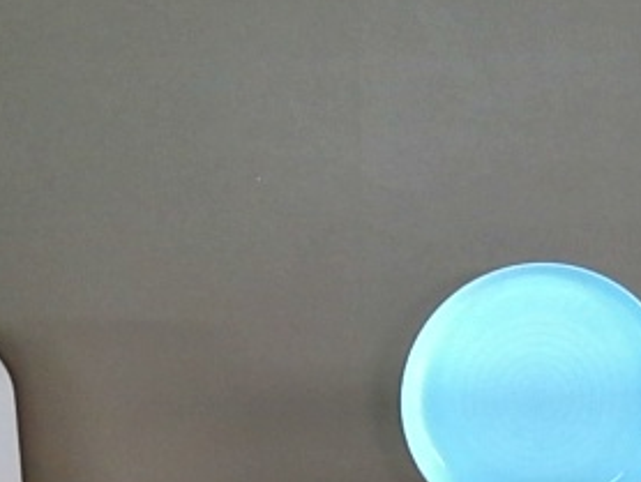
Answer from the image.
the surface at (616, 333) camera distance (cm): 57
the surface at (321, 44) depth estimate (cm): 60
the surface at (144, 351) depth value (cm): 62
